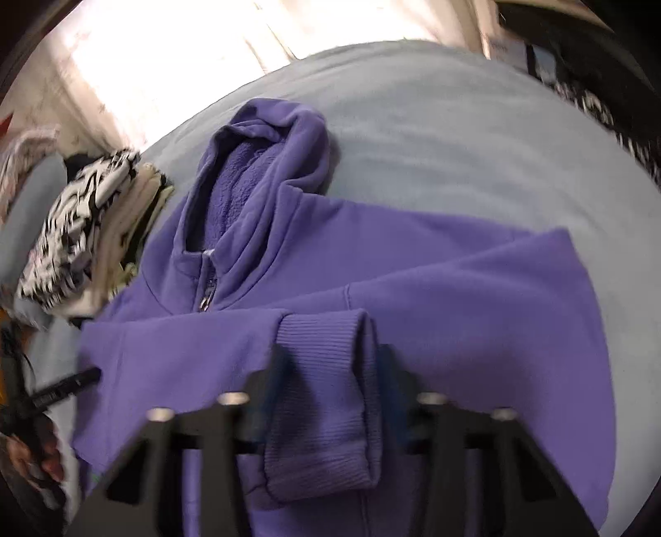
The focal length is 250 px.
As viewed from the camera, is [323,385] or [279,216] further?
[279,216]

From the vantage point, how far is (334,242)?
0.567 feet

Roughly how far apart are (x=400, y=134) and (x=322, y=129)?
0.087 meters

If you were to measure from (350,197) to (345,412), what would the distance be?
6.41 inches

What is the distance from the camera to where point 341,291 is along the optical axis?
14.1 cm

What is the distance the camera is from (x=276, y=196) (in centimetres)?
18.3

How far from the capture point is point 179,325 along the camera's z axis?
16.3cm

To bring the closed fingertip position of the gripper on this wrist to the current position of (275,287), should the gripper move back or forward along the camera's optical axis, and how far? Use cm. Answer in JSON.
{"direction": "forward", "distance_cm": 4.3}

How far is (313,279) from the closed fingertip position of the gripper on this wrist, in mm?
55

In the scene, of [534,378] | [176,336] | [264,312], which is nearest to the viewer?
[534,378]

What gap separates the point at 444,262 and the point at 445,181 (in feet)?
0.295

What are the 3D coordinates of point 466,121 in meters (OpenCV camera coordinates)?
(0.153, -0.186, 0.214)

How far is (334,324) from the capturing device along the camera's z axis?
0.377 feet

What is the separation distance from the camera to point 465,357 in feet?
0.347

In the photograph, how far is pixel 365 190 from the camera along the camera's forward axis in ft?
0.657

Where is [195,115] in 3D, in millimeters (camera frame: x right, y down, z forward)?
(-595, -734, 794)

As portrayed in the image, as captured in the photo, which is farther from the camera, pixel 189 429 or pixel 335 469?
pixel 335 469

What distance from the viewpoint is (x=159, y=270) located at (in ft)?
0.732

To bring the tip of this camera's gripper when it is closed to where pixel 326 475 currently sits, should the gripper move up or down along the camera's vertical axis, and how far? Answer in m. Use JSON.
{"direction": "down", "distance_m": 0.049}

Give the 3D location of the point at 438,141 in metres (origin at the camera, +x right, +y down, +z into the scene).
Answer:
(0.107, -0.143, 0.207)

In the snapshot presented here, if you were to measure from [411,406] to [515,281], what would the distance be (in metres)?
0.091

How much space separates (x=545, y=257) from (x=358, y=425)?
0.445 ft

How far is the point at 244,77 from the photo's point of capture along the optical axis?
0.770 metres

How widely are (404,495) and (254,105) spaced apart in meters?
0.431

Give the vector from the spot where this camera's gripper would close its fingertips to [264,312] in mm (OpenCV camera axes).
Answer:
(-38, -21, 4)

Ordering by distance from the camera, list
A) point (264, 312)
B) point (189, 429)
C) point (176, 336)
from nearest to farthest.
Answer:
1. point (189, 429)
2. point (264, 312)
3. point (176, 336)

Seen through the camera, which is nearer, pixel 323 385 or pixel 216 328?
pixel 323 385
